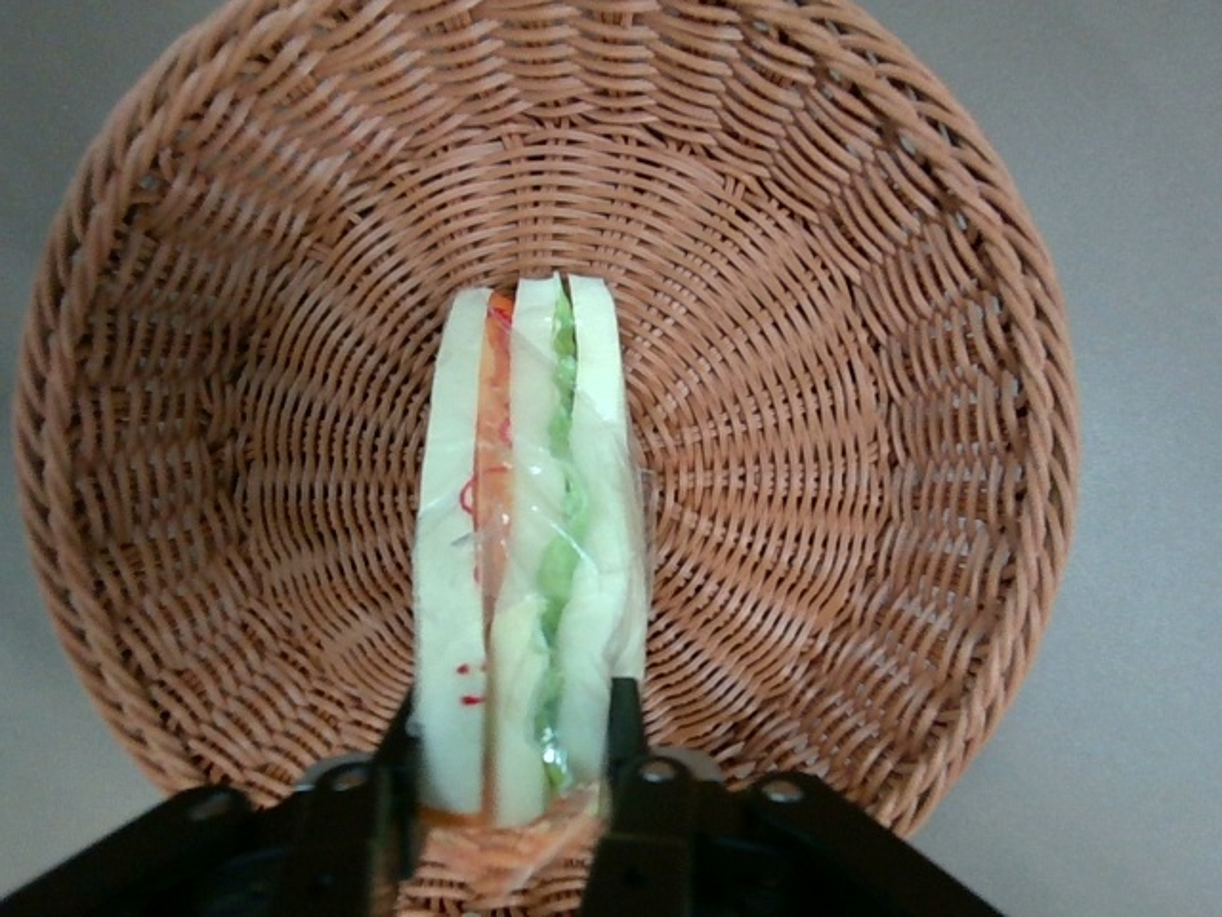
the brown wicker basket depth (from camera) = 24 cm
